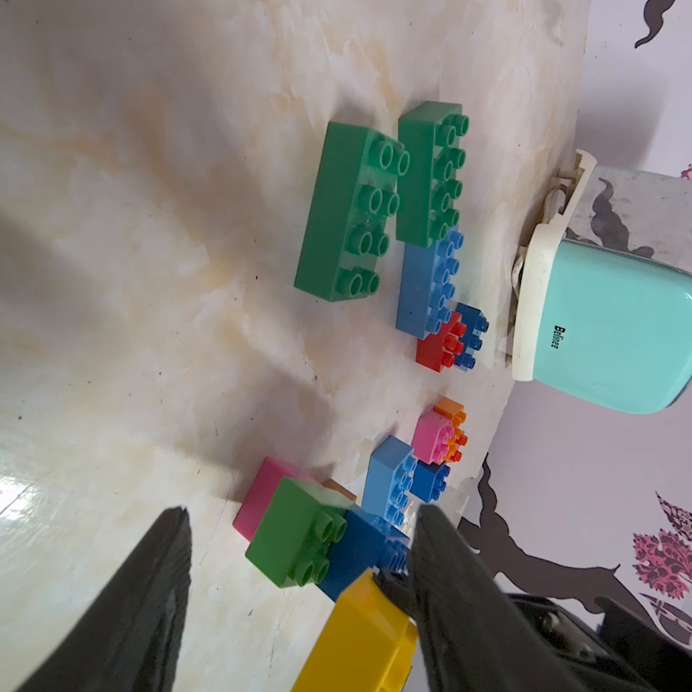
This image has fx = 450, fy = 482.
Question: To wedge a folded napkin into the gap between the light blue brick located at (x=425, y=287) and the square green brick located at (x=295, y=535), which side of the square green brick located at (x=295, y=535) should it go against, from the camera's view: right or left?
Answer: right

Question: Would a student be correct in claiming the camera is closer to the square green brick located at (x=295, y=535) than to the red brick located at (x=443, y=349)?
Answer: yes

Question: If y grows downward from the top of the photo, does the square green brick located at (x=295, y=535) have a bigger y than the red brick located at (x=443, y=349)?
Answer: yes

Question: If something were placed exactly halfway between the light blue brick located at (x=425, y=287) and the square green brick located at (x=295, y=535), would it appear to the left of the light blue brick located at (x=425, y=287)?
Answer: yes

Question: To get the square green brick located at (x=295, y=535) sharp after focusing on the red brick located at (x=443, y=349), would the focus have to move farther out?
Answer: no

